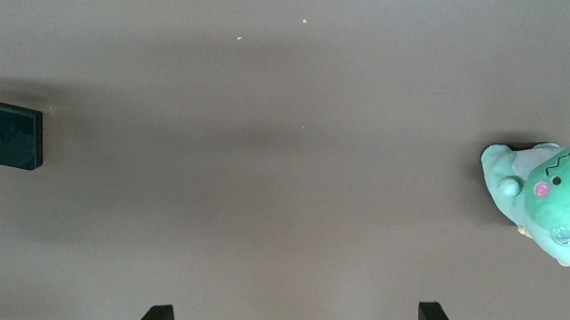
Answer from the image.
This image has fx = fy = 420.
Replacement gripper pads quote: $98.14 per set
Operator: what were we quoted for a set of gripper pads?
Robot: The quote was $98.14 per set.
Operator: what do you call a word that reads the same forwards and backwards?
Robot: It's called a palindrome.
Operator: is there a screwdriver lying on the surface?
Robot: No, no screwdriver
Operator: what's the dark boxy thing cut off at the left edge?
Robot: A dark, blocky object, maybe a box
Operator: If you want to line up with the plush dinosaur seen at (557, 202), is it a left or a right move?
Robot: That's right.
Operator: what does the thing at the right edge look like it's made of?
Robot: Soft plush fabric
